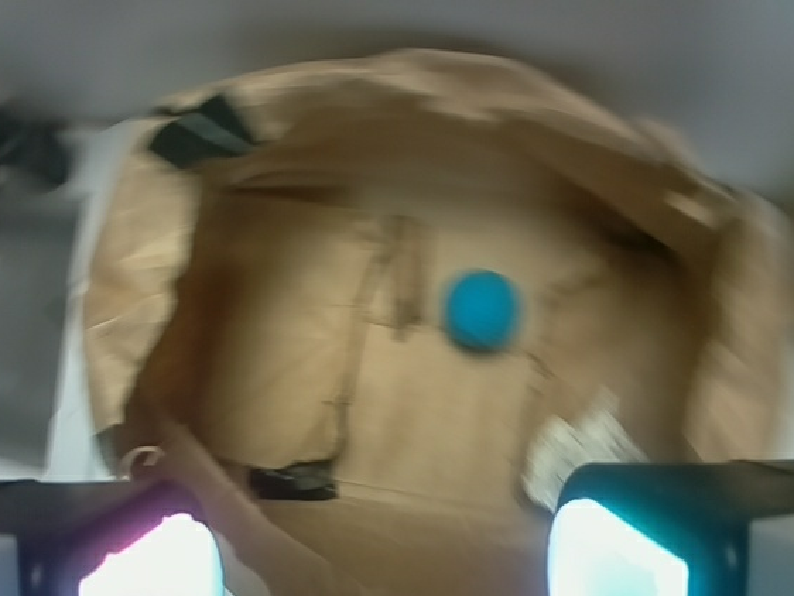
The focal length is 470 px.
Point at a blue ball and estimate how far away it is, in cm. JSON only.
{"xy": [482, 311], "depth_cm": 23.1}
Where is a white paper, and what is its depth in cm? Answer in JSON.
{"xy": [571, 447], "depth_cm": 24.6}
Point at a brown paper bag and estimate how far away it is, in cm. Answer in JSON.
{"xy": [149, 295], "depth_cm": 16.4}
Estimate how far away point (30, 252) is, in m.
0.289
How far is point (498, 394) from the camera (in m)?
0.262
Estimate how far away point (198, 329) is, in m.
0.272
